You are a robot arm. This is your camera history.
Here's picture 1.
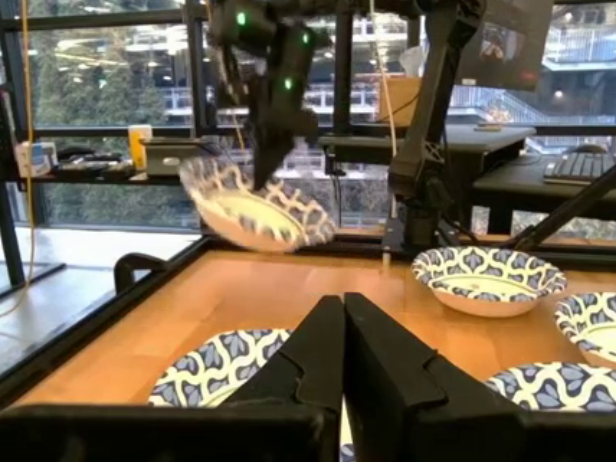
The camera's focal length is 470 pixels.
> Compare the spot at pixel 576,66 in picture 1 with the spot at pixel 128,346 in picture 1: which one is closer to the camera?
the spot at pixel 128,346 in picture 1
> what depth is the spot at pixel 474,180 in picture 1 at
109.2 cm
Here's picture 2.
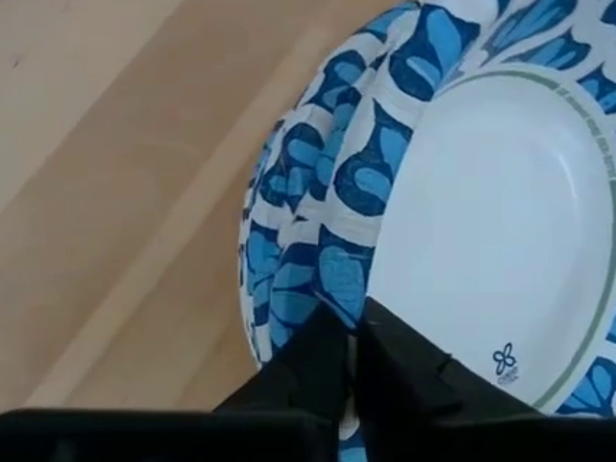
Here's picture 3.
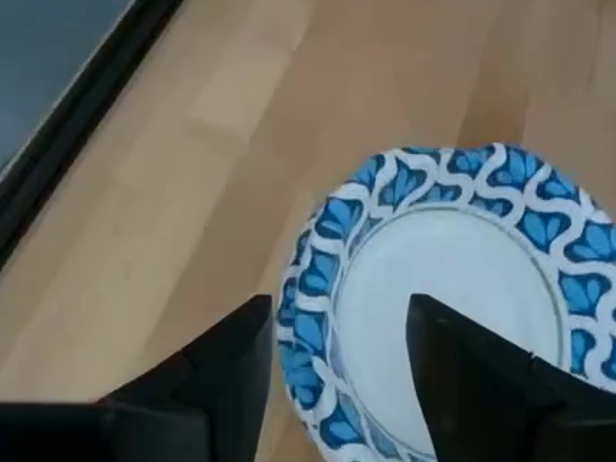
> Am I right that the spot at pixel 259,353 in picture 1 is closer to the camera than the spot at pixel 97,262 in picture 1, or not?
yes
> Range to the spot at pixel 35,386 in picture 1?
41.8 cm
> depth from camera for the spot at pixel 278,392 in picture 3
26.4 cm
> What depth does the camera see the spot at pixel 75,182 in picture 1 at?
212.0 cm
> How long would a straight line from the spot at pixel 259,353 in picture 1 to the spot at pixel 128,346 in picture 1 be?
16.4 cm
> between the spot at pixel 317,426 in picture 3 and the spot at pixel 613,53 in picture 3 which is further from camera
the spot at pixel 613,53 in picture 3
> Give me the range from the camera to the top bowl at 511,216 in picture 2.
16.4 cm
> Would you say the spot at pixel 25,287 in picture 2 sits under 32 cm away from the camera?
yes
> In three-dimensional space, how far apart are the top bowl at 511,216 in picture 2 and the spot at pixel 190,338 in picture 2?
12.7 cm
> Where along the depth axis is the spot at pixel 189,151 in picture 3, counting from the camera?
31.4 cm
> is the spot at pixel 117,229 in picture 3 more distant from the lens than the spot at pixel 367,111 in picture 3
no
